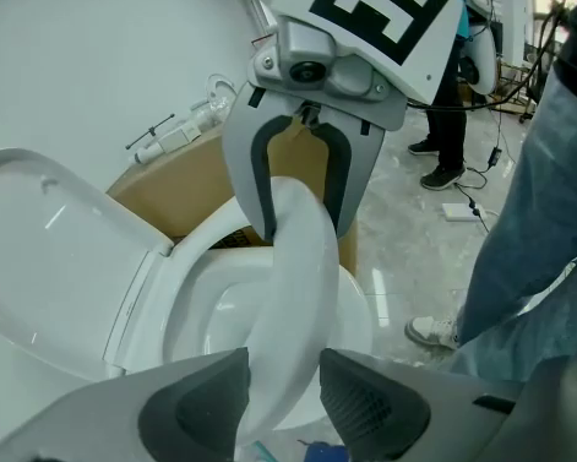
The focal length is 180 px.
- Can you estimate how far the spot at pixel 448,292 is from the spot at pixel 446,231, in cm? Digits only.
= 33.6
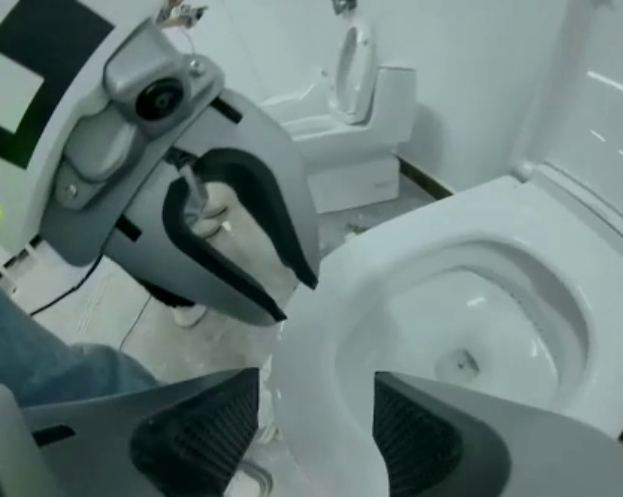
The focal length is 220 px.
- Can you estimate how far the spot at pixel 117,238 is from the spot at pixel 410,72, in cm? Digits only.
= 104.7
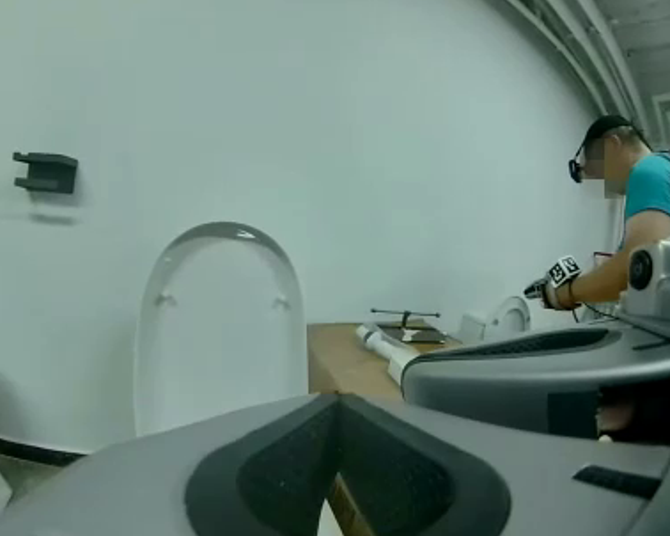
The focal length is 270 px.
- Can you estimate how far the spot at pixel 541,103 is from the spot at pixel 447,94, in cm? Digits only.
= 96.9
